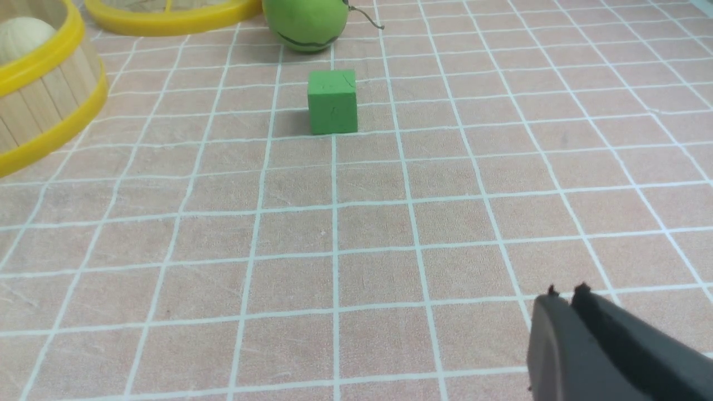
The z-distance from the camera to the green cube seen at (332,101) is 36.9cm.
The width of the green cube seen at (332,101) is 3.6cm.
